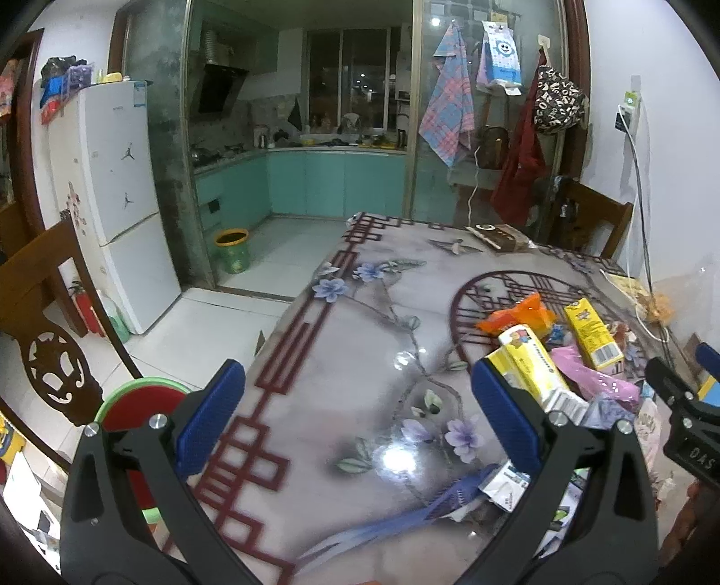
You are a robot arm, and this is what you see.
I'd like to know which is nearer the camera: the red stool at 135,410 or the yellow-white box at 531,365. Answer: yellow-white box
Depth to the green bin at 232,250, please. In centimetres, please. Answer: 180.5
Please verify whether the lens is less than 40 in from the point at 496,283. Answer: Yes.
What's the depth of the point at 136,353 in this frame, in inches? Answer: 46.4
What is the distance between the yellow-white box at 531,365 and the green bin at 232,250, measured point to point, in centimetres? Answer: 191.6
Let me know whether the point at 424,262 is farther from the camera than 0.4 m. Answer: Yes.
